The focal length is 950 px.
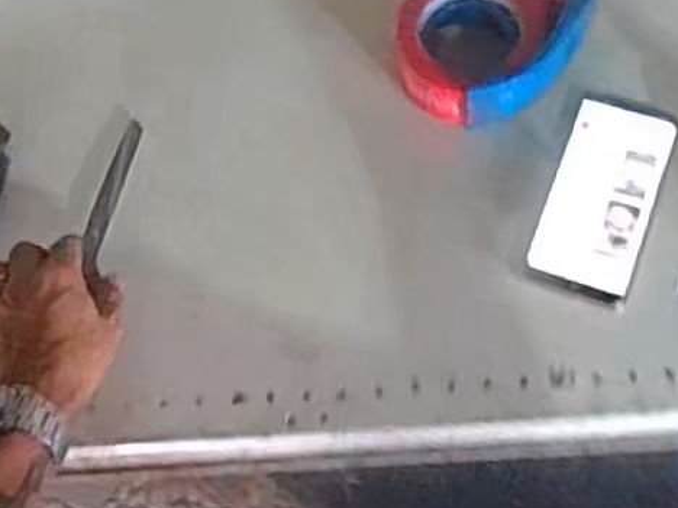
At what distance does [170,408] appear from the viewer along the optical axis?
66.4 cm

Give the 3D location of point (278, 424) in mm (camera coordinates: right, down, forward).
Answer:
(-41, 117, 651)

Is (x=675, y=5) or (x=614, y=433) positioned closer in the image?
(x=614, y=433)

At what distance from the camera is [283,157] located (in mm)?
726

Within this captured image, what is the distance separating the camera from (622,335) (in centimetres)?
64.9

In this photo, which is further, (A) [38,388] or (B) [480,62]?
(B) [480,62]

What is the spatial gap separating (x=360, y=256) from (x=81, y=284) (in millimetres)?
195

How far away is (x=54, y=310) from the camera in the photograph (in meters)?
0.579

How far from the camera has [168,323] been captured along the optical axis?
2.244 ft

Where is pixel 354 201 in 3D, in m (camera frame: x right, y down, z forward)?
(0.012, -0.038, 0.701)

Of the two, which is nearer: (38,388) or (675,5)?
(38,388)

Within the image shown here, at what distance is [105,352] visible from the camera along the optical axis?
0.595m

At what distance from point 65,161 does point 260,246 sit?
16.3cm

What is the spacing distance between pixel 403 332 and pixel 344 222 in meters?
0.094

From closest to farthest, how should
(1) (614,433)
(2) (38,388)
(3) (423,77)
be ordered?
(2) (38,388), (1) (614,433), (3) (423,77)

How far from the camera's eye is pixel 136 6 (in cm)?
79.1

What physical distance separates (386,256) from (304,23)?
0.697 ft

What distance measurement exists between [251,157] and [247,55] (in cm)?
9.0

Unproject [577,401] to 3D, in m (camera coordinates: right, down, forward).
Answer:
(0.164, 0.101, 0.641)

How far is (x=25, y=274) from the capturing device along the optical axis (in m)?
0.608

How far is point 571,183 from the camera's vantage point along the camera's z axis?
0.692 metres

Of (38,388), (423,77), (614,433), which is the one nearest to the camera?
(38,388)

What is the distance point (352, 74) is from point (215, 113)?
0.112 m
